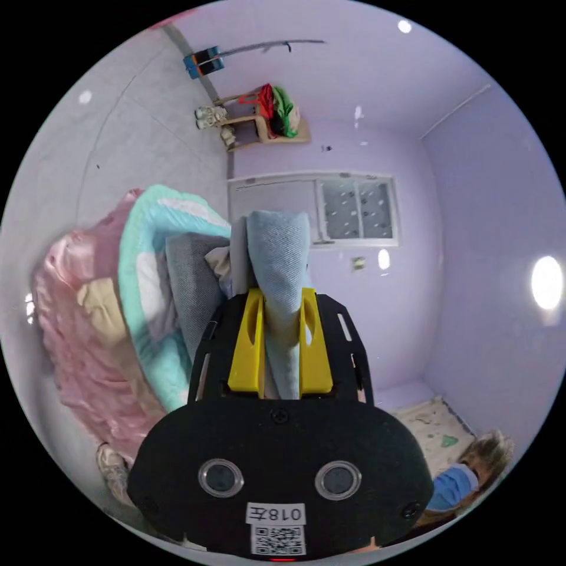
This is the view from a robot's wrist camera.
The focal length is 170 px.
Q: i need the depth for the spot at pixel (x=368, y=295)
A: I'd say 216.3 centimetres.
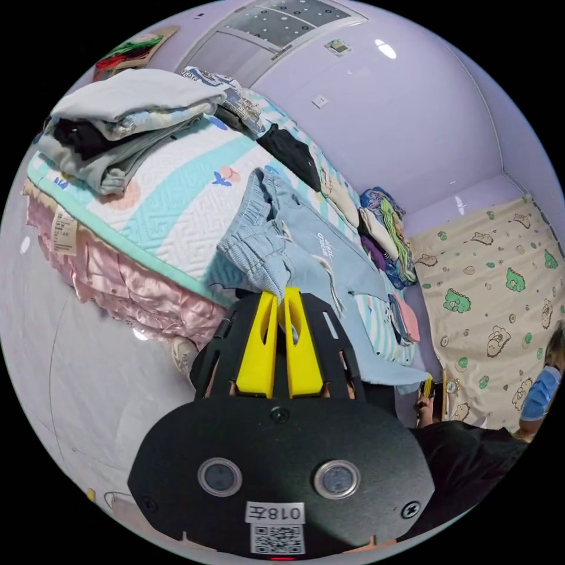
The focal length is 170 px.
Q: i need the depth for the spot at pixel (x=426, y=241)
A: I'd say 152.8 centimetres.
